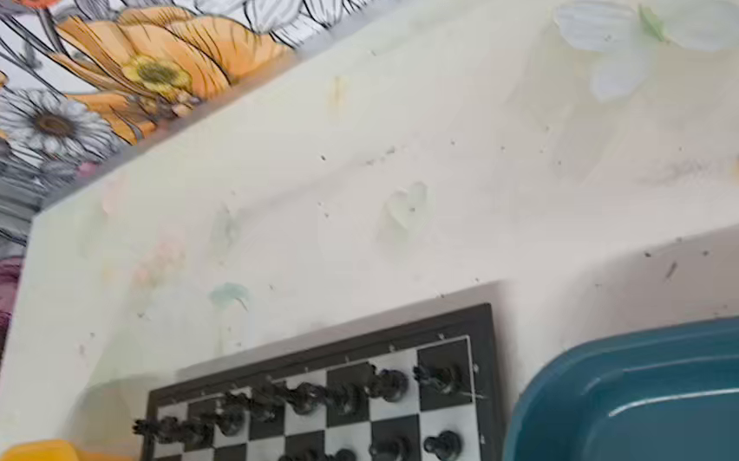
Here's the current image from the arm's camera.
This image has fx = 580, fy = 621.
Question: Can you tell me whether the spot at pixel (331, 414) or the spot at pixel (524, 370) is closer to the camera?
Answer: the spot at pixel (524, 370)

Question: Can you tell me whether the spot at pixel (116, 375) or the spot at pixel (629, 140) is closer to the camera?
Answer: the spot at pixel (629, 140)

Question: Can you tell me whether the spot at pixel (258, 282) or the spot at pixel (645, 307) is closer to the camera?
Answer: the spot at pixel (645, 307)

Question: Estimate the distance that separates the spot at pixel (645, 307) and the spot at pixel (331, 414). Give it in inches.
Answer: approximately 7.9 inches

Question: Give me the range from the camera to the spot at pixel (643, 73). Give it in inches.
Answer: approximately 13.1 inches

